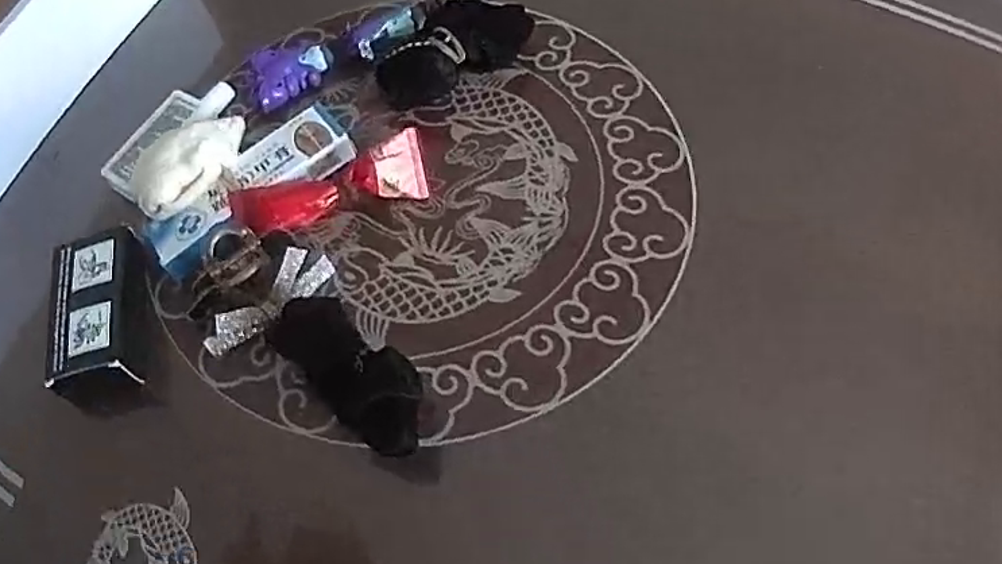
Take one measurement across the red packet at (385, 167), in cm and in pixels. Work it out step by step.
Physical size ≈ 4.9 cm
Edge pixels: (345, 175), (424, 161)
Apparent size = √((424 − 345)² + (175 − 161)²) = 80 px
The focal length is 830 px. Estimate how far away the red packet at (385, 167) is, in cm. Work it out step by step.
Depth = focal length × physical size ÷ apparent size = 830 × 4.9 ÷ 80 = 50.8 cm
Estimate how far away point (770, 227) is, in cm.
47.2
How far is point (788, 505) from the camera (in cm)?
40.4
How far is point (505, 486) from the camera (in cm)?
42.4
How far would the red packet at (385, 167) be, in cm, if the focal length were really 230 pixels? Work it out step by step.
Depth = focal length × physical size ÷ apparent size = 230 × 4.9 ÷ 80 = 14.1 cm
